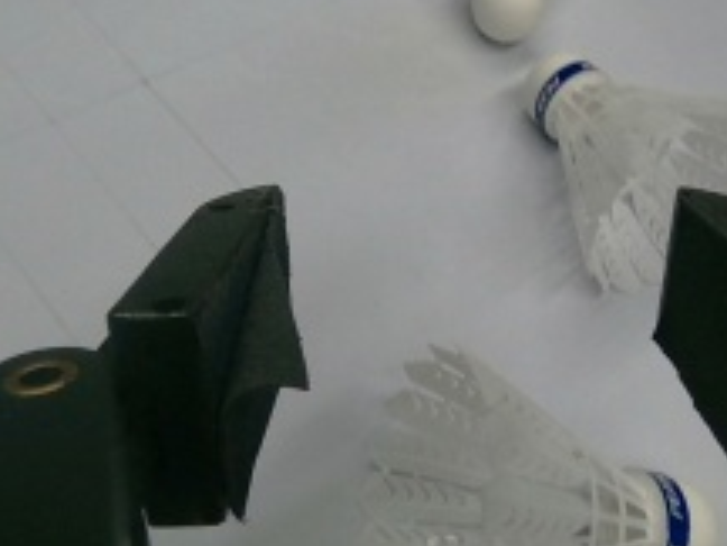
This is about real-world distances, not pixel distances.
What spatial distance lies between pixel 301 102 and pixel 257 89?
1.5cm

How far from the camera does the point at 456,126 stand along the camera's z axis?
9.61 inches

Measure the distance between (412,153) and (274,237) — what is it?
0.137 metres

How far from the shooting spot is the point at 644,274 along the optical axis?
0.717ft

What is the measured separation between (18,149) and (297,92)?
84mm

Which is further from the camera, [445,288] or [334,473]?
[445,288]

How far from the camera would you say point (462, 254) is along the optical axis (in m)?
0.217

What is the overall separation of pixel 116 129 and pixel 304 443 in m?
0.113

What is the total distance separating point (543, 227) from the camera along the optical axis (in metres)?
0.225

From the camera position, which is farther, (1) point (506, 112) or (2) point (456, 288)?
(1) point (506, 112)

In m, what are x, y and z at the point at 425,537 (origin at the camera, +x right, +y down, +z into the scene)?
(0.015, 0.063, 0.172)

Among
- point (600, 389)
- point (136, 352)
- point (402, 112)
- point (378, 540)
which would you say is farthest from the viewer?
point (402, 112)

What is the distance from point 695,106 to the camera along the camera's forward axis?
0.187 meters

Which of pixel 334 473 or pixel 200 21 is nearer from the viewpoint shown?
pixel 334 473

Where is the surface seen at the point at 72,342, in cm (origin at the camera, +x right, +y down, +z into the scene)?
(-7.2, 1.7, 19.0)

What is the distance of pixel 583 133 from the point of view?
0.208 meters

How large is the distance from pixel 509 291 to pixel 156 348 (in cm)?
15.0

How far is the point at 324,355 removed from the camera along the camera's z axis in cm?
19.5

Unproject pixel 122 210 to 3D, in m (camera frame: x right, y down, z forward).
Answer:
(-0.066, -0.017, 0.212)

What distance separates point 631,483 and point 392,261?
0.091 meters

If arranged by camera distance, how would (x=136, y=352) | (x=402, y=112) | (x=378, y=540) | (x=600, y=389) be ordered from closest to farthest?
(x=136, y=352) < (x=378, y=540) < (x=600, y=389) < (x=402, y=112)

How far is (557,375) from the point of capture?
0.198m

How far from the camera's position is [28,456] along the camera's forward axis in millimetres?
66
